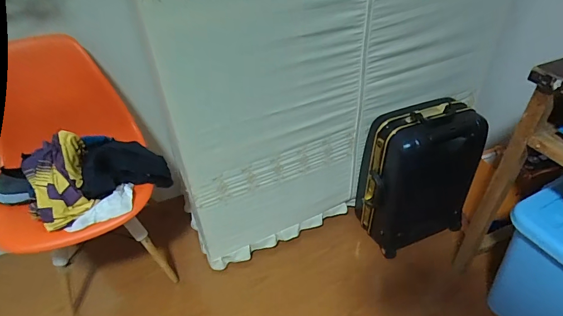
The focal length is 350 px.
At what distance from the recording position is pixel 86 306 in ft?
4.082

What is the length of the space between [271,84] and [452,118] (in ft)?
1.934

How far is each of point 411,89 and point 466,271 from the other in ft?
2.276

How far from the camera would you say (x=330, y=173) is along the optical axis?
1305 millimetres

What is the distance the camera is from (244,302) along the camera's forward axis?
1.241 metres

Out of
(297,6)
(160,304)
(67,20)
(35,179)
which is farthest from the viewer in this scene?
(160,304)

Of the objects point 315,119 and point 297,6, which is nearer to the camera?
point 297,6

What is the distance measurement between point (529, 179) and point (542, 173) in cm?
4.1

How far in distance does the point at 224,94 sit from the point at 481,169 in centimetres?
91.1

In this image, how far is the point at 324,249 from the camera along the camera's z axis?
54.82 inches

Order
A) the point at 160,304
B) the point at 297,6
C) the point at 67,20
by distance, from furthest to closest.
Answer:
1. the point at 160,304
2. the point at 67,20
3. the point at 297,6

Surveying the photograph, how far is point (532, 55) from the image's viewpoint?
54.05 inches

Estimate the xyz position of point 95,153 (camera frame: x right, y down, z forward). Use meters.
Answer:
(-0.541, -0.014, 1.024)

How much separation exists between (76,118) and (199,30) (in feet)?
1.984

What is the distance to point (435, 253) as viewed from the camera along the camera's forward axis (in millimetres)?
1358

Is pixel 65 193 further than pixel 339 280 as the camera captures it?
No

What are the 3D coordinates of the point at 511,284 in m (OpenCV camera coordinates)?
(0.734, 0.403, 1.123)

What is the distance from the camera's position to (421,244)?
1.382 meters

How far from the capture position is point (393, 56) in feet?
3.655

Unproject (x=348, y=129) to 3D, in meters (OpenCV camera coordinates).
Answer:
(0.229, -0.097, 1.212)

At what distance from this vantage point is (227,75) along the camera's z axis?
1008 millimetres

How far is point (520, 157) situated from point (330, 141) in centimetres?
54.6

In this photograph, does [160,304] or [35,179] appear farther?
[160,304]
